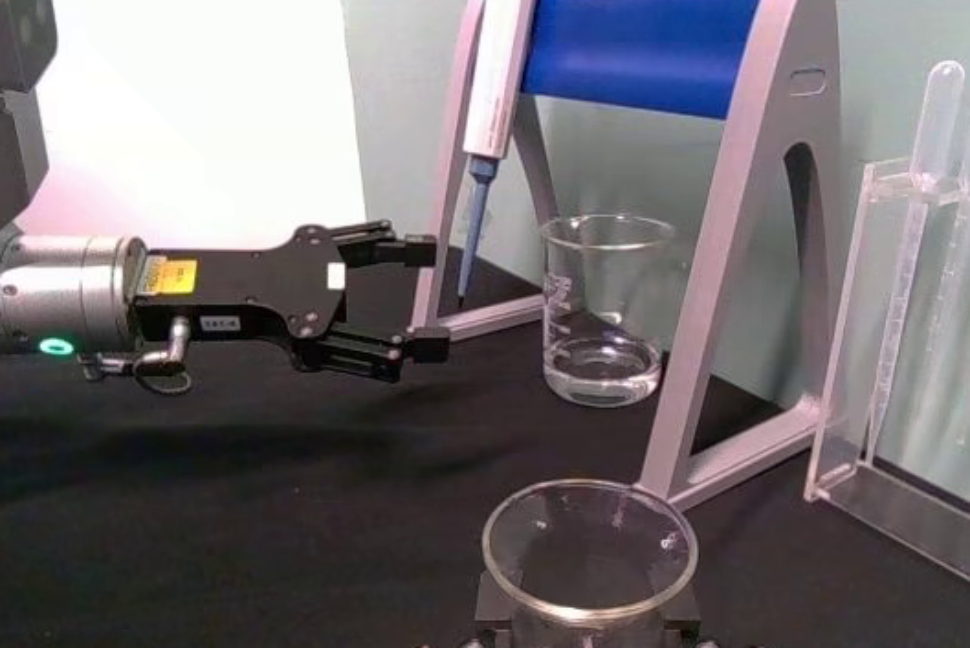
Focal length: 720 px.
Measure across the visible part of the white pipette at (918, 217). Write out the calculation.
Real size ≈ 21.1 cm
Endpoints: (870, 460), (950, 60)
Size in pixels = √((950 - 870)² + (460 - 60)²) = 408 px
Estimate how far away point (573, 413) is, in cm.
50.2
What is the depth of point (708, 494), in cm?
40.8
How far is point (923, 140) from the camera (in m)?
0.327
